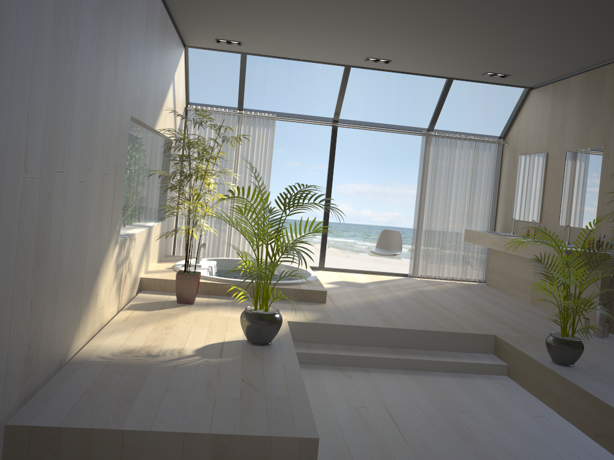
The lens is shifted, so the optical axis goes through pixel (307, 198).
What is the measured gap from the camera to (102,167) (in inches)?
136

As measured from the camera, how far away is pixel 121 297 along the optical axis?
435 cm

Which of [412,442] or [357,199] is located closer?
[412,442]

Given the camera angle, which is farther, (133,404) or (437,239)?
(437,239)

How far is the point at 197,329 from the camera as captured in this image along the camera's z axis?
3.94 m

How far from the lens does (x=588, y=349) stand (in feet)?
14.6

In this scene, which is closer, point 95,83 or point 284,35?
point 95,83

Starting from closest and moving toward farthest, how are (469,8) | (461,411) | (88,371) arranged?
(88,371) < (461,411) < (469,8)

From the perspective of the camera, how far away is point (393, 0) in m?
4.42

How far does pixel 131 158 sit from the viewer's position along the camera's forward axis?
175 inches

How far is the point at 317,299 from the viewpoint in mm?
5290

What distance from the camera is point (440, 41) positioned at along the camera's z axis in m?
5.43

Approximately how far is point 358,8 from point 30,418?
3.92 m

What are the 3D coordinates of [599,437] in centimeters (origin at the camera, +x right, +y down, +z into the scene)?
(178, 146, 323)

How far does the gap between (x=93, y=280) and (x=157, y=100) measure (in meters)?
2.21

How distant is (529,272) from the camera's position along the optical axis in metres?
6.46

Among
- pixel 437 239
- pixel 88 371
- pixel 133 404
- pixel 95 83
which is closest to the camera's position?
pixel 133 404

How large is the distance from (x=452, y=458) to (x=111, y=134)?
114 inches

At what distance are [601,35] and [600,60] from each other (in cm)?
88

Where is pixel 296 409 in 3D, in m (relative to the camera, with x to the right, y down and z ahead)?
(-0.05, 1.07, 2.68)

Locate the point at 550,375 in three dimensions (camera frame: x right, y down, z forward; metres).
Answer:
(1.73, 1.27, 3.79)

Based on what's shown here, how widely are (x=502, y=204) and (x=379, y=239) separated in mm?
1884

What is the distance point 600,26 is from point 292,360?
3828 millimetres
